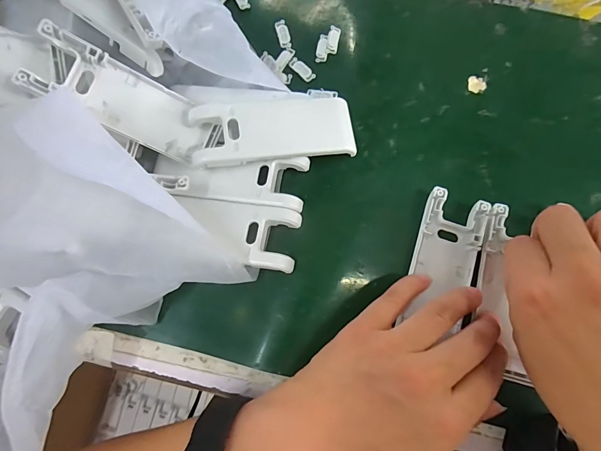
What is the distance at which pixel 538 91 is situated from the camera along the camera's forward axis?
0.26 m

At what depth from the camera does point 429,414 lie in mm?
165

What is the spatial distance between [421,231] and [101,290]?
0.19 meters

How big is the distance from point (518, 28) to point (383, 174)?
162 mm

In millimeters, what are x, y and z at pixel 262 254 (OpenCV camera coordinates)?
(-23, 18, 218)

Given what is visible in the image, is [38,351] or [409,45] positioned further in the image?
[409,45]

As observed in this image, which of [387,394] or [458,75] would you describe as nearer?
[387,394]

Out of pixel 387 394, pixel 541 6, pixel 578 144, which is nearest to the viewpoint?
pixel 387 394

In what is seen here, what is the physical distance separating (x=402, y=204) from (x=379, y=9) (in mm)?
153

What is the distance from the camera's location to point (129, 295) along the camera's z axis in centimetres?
20.9

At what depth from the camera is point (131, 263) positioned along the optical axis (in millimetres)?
202

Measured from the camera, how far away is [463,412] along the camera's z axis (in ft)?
0.55

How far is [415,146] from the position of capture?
25.0 cm

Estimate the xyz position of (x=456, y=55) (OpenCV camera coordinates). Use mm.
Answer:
(117, -126, 268)

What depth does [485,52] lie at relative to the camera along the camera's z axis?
26.9 centimetres

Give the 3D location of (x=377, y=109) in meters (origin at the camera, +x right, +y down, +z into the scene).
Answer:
(0.054, -0.081, 0.252)

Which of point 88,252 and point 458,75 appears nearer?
point 88,252

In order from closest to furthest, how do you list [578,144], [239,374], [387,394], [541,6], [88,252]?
[387,394] → [88,252] → [239,374] → [578,144] → [541,6]

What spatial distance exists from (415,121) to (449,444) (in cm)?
19.6

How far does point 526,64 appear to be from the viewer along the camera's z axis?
26.4cm

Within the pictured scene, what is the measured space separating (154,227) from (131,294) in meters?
0.04

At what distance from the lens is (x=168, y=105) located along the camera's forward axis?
0.23m

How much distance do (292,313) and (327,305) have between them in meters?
0.02
